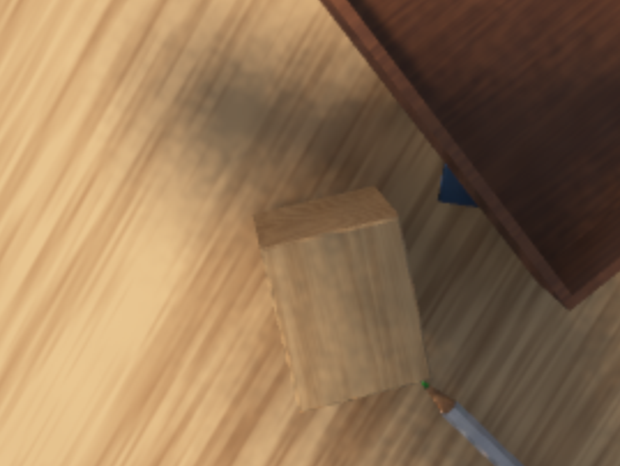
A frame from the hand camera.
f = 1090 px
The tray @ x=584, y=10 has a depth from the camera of thirty-nine centimetres.
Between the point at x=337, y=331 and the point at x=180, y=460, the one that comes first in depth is the point at x=337, y=331.
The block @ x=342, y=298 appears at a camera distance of thirty-five centimetres.
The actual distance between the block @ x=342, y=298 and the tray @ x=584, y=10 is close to fourteen centimetres.
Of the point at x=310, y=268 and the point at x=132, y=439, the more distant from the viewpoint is the point at x=132, y=439.
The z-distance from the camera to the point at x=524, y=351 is forty-two centimetres.
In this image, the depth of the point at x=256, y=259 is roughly forty centimetres.
